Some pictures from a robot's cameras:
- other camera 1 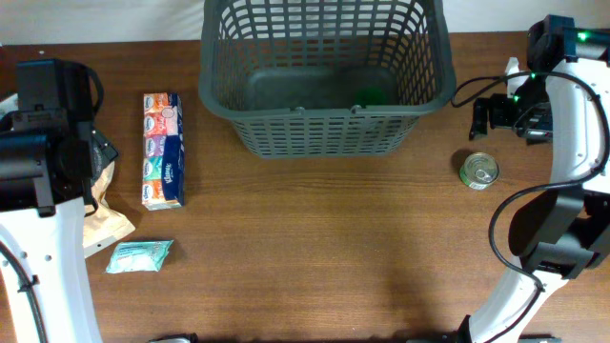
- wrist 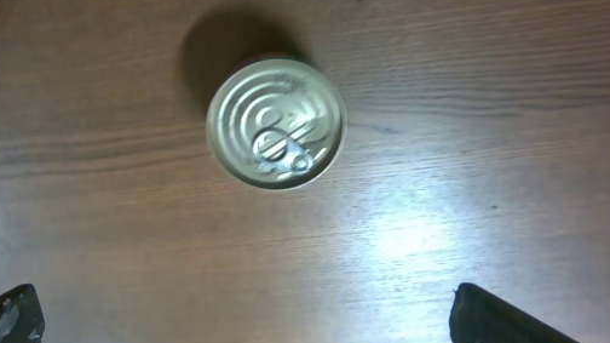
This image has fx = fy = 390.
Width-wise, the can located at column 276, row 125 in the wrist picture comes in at 74 mm.
